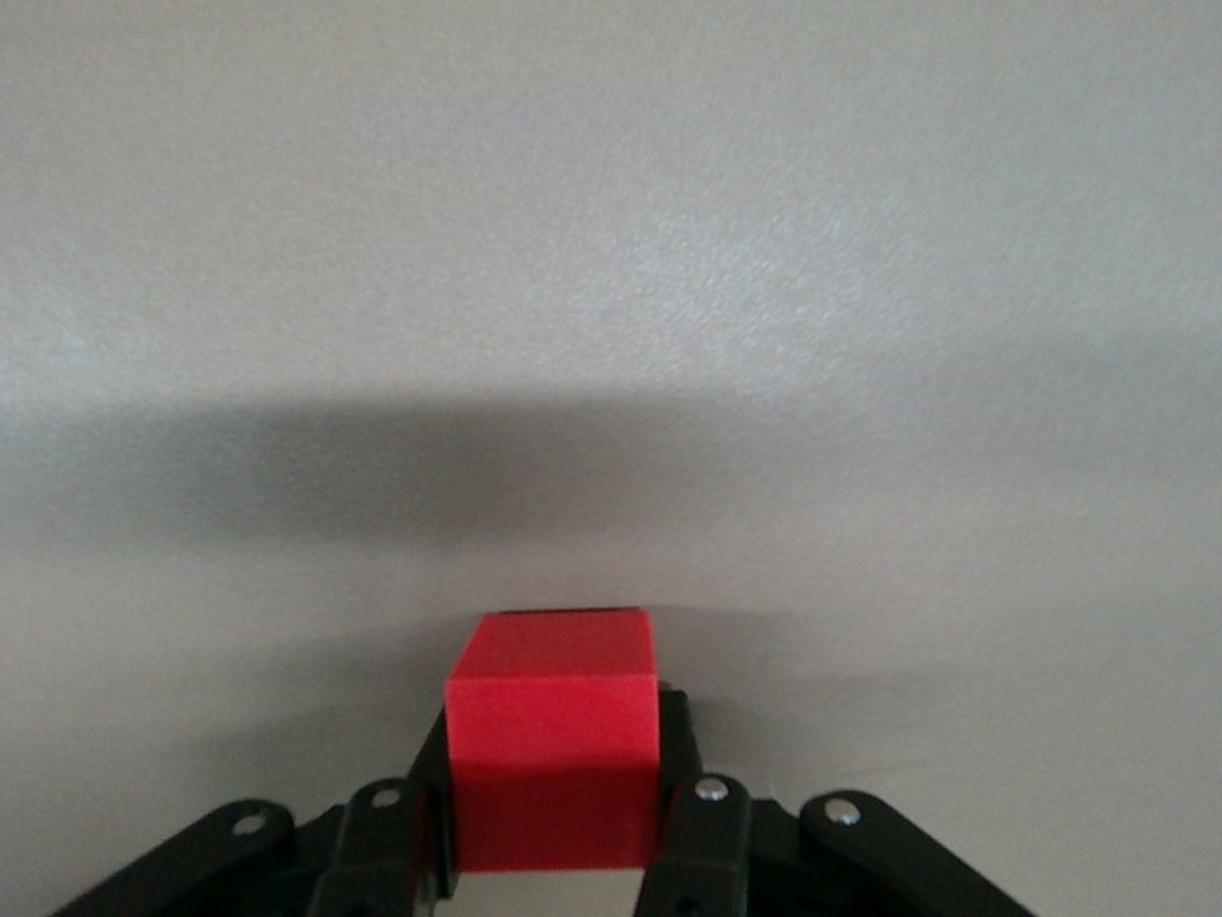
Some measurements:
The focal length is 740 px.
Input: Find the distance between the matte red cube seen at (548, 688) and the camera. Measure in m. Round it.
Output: Roughly 0.12 m.
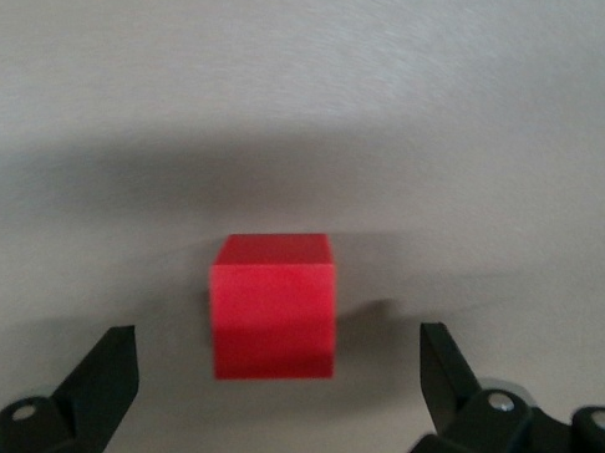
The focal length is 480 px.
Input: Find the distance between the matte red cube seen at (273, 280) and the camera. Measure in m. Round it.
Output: Roughly 0.14 m.
